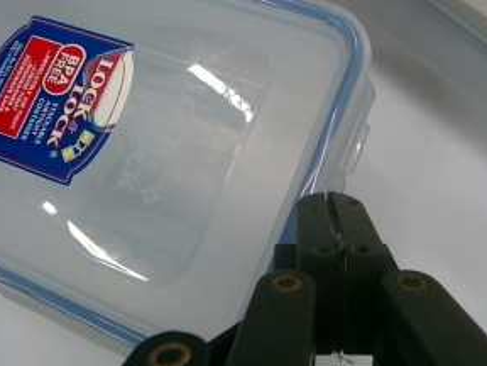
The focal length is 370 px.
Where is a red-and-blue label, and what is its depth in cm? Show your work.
Position in the image: (53, 90)
Edge pixels: (23, 168), (77, 28)
Apparent size = √((77 - 23)² + (168 - 28)²) = 150 px
Actual size ≈ 5.0 cm
Distance from the camera = focal length × actual size / apparent size = 370 × 5.0 / 150 = 12.3 cm
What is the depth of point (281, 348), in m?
0.054
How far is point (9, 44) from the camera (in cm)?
12.6
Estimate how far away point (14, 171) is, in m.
0.118
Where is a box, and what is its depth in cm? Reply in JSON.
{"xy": [147, 122], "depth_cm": 11.6}
